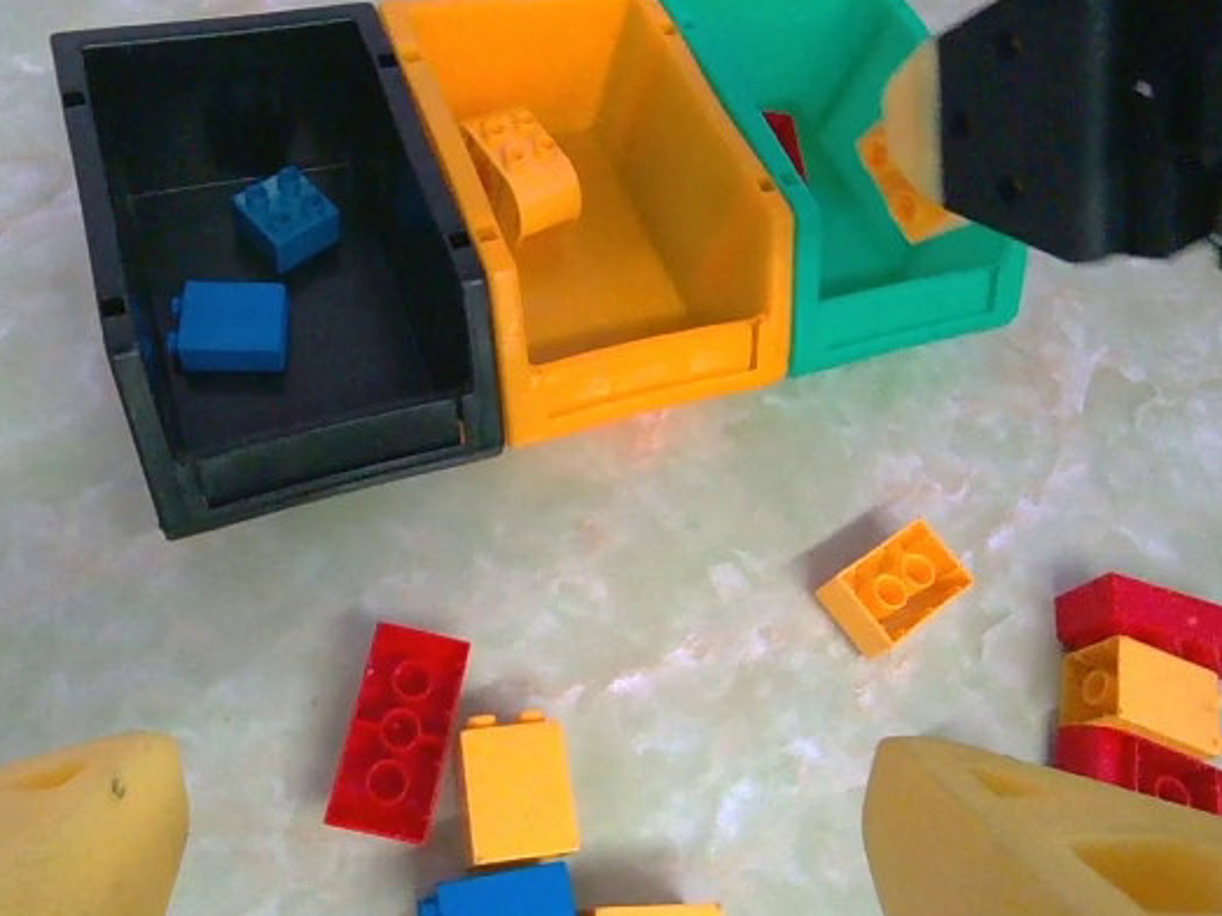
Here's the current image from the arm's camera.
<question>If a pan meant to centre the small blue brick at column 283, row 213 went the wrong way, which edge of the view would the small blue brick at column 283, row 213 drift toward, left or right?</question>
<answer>Left</answer>
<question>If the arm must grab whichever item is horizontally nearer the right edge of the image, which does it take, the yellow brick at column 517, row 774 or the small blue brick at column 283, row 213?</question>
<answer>The yellow brick</answer>
